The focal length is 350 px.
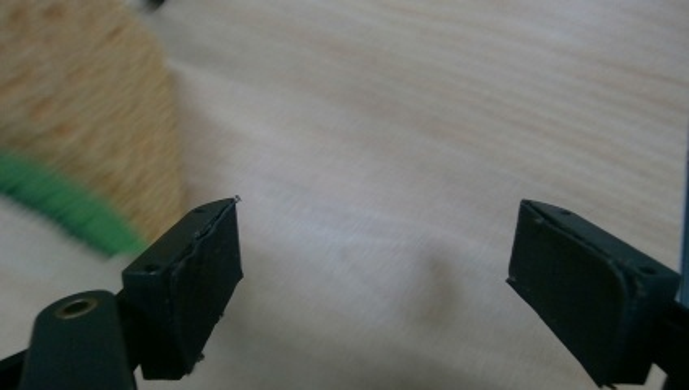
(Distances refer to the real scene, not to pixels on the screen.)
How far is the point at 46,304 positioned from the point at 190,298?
0.08 m

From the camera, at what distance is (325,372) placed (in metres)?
0.11

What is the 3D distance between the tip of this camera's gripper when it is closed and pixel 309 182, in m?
0.03

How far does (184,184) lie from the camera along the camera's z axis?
0.13 metres

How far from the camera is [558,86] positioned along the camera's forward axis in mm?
152

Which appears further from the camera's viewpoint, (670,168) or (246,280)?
(670,168)

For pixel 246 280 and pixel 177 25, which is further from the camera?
pixel 177 25

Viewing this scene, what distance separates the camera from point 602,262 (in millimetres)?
66

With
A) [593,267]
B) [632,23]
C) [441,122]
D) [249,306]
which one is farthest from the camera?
[632,23]

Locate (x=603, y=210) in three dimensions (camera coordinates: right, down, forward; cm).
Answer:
(10.1, 0.6, 13.6)

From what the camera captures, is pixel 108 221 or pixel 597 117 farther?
pixel 597 117

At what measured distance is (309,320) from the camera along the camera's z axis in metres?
0.12

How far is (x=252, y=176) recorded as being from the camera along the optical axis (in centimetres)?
13.0

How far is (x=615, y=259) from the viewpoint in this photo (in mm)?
65

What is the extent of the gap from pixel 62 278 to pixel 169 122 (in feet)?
0.20

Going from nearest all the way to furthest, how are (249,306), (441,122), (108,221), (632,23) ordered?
(108,221)
(249,306)
(441,122)
(632,23)

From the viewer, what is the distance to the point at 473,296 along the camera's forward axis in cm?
12.3

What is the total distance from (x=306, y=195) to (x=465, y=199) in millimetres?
60

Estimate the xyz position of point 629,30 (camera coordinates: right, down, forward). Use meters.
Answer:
(0.134, -0.077, 0.165)

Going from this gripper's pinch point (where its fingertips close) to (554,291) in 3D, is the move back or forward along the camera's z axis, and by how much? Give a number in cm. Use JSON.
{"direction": "back", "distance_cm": 3.4}

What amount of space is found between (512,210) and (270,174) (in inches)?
3.63

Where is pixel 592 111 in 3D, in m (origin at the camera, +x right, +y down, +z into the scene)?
(0.106, -0.036, 0.150)

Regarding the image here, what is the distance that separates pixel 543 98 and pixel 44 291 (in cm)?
19.9

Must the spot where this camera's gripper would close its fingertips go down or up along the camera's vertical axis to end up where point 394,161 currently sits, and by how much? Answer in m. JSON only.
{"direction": "up", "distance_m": 0.019}

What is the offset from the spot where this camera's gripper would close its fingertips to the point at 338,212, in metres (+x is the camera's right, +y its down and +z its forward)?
(-0.011, 0.000, 0.016)

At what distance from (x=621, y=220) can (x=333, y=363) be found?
0.12m

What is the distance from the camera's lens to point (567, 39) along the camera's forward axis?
6.31 inches
